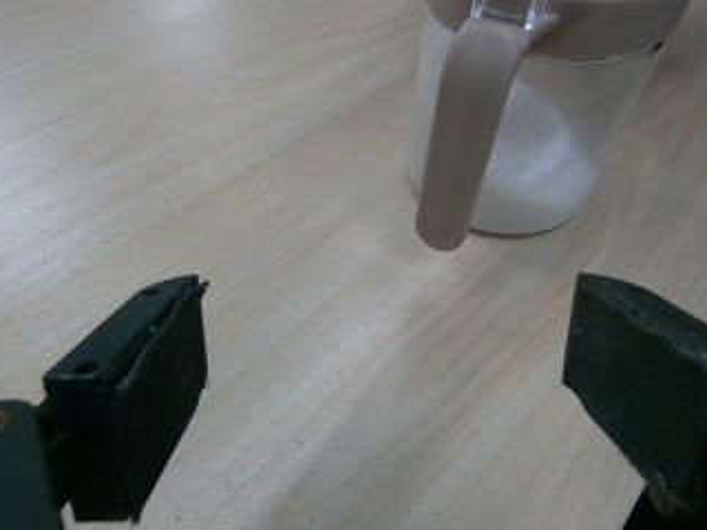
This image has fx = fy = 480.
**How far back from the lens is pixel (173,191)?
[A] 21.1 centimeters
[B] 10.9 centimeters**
[A] 21.1 centimeters

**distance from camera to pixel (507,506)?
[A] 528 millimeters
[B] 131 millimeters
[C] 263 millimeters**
[B] 131 millimeters

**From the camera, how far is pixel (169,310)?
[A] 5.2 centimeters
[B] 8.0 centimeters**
[B] 8.0 centimeters

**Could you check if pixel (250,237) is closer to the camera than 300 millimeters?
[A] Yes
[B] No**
[A] Yes

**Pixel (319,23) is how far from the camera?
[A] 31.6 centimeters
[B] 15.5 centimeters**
[A] 31.6 centimeters

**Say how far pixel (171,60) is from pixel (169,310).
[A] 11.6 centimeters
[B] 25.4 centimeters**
[B] 25.4 centimeters

